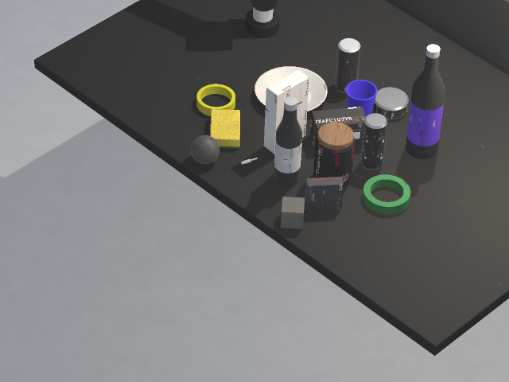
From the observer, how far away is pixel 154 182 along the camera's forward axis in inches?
216.52

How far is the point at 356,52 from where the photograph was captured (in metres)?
4.696

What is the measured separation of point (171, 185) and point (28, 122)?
1.607ft

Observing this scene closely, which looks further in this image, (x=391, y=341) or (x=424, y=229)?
(x=391, y=341)

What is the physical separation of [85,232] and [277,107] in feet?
3.359

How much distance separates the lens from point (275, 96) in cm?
449.5

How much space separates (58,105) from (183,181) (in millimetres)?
485

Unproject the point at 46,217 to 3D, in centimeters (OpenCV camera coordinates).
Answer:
(-56.7, 7.3, 538.5)

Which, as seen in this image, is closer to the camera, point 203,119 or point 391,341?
point 203,119

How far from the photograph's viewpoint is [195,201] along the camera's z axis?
214.49 inches

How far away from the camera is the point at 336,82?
4.777 metres

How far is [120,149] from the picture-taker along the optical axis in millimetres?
5597

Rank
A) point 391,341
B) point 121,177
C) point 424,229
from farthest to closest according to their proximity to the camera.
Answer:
1. point 121,177
2. point 391,341
3. point 424,229

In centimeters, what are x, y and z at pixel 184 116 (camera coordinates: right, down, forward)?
(-16.5, -17.7, 469.8)

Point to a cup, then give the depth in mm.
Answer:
[361, 95], 4709 mm

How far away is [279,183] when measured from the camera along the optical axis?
4.533 metres

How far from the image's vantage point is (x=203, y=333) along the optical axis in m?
5.090

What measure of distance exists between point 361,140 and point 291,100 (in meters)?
0.296
